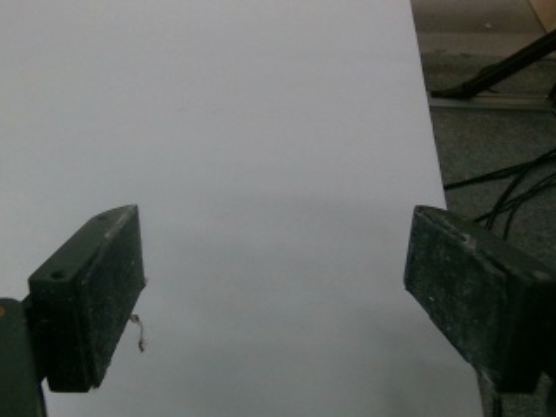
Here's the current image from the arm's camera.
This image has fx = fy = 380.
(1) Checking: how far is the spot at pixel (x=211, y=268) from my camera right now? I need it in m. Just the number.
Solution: 0.128
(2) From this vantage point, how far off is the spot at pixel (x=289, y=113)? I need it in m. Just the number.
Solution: 0.180
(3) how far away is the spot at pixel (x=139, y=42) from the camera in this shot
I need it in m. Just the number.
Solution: 0.240
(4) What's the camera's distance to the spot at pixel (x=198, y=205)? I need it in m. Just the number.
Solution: 0.147
